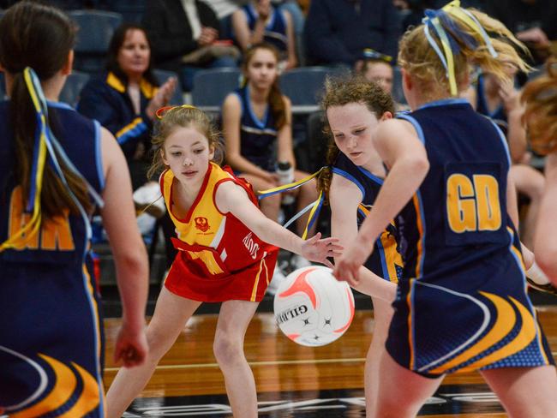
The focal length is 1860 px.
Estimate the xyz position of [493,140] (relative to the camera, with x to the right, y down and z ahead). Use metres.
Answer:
(0.63, -0.20, 5.45)

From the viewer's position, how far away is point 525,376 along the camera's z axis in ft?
16.9

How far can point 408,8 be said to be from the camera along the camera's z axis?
64.7 feet

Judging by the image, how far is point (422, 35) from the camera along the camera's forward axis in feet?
17.9

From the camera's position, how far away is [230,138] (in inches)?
596

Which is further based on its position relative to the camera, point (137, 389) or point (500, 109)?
point (500, 109)

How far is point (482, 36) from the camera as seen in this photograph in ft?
17.9

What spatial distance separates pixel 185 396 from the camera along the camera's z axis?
9.59 metres

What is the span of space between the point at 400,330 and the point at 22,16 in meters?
1.41

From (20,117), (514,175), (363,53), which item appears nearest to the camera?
(20,117)

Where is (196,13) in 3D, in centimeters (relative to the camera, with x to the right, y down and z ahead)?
(-77, -185, 1764)

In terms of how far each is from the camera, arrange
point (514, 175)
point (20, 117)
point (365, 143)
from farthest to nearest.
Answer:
point (514, 175)
point (365, 143)
point (20, 117)

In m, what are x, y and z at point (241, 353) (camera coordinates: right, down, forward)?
(-0.15, 0.59, 7.56)

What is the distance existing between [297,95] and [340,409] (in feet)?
27.7

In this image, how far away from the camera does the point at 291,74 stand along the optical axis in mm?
16976

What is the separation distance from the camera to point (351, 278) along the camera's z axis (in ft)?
17.2

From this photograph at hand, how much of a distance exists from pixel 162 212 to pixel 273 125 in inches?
62.6

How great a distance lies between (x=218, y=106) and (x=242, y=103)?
1243 mm

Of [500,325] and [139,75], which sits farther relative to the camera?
[139,75]

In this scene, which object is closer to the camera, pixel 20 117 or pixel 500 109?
pixel 20 117

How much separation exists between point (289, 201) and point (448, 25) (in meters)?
9.88

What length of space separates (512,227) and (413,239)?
11.9 inches

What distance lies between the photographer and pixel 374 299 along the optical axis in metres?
7.58
